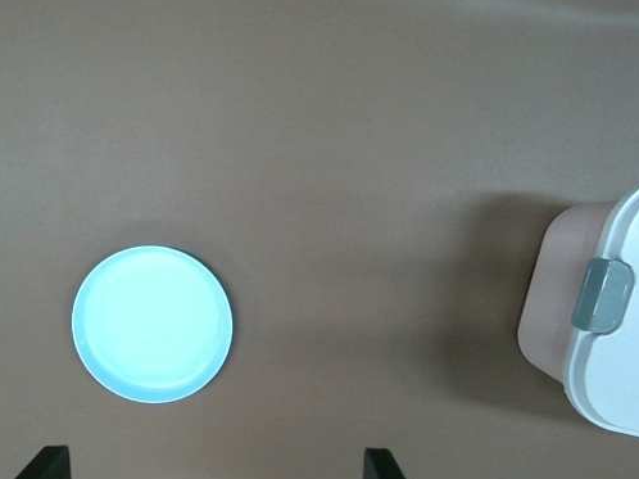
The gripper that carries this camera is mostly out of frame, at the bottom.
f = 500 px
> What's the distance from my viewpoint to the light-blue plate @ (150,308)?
Somewhere near 58.8 cm.
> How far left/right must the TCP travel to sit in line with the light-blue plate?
Looks like 10.5 cm left.
